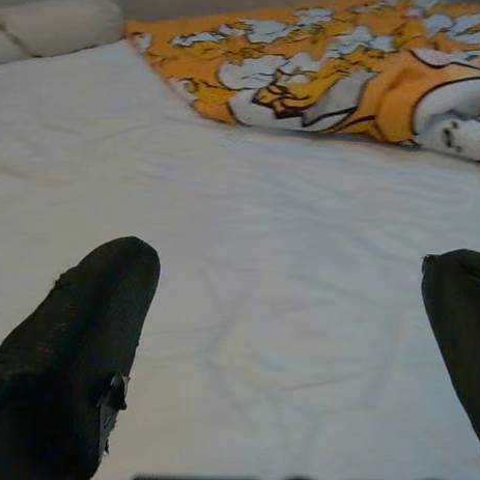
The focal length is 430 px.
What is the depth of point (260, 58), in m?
0.856
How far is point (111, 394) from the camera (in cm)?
7.4
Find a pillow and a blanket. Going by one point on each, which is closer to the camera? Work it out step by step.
Pillow: at (29, 24), depth ≈ 101.0 cm
Blanket: at (414, 71), depth ≈ 53.2 cm
Compare the depths: 53.2 < 101.0
Closer: blanket
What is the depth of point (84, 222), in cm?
47.4
